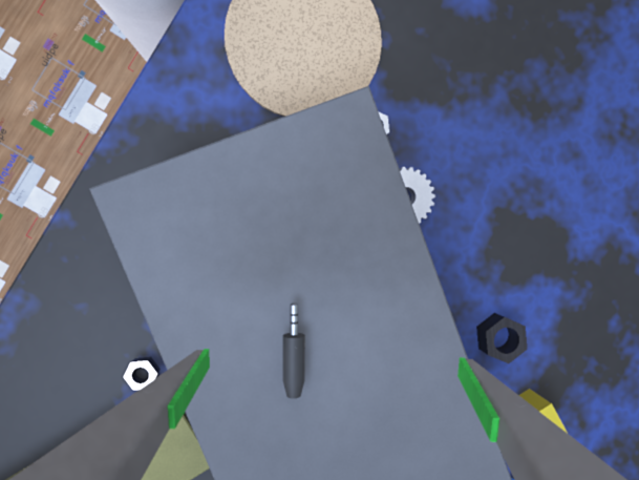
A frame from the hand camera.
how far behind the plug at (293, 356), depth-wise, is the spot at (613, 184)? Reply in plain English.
101 mm more distance.

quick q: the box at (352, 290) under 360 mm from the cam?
Yes.

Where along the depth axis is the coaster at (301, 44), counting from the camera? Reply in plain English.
Looks like 263 mm.

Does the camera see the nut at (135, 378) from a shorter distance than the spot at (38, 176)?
Yes.

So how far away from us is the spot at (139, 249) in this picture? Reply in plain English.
191 mm or so.

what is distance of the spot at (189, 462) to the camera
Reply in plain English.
It's about 247 mm away.

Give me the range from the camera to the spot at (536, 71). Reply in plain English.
Its depth is about 282 mm.

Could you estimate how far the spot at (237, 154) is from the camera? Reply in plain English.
It's 193 mm away.

